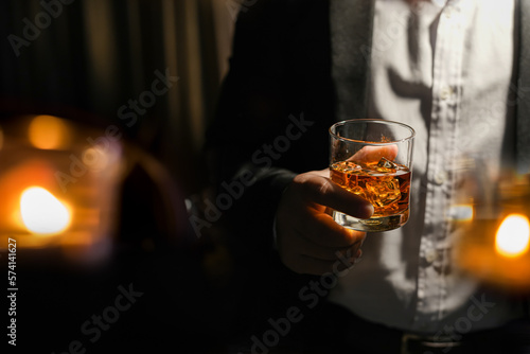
<question>Quick check: how far is the glass base at 371,222 from the glass rim at 373,121 (cm)?</question>
<answer>11.4</answer>
<question>What does the glass rim at 373,121 measure lengthwise (cm)?</question>
<answer>8.4</answer>
<question>longest dimension the glass base at 371,222
Measure in cm.</question>
<answer>6.8</answer>
<question>Along the viewing direction, how far away is the glass base at 371,222 (cm)?</question>
<answer>69.8</answer>
